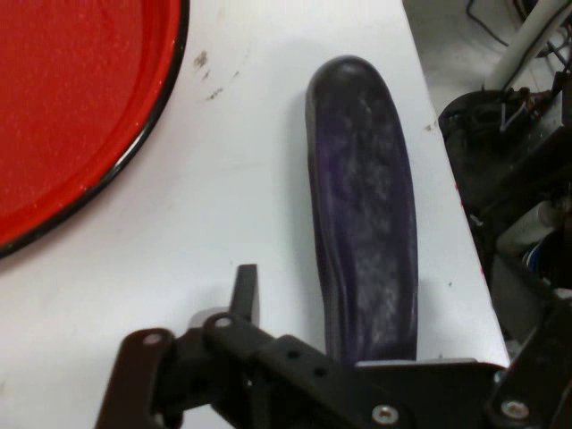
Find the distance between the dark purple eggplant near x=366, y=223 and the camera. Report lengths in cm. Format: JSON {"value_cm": 22.6}
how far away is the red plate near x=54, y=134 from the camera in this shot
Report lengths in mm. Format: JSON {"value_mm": 259}
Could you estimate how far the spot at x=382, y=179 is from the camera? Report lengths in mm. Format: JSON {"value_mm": 232}
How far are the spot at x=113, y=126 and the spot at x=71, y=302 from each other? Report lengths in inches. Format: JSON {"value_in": 3.3}
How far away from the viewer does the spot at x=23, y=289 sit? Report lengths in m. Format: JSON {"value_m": 0.246}
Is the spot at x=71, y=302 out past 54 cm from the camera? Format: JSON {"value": false}
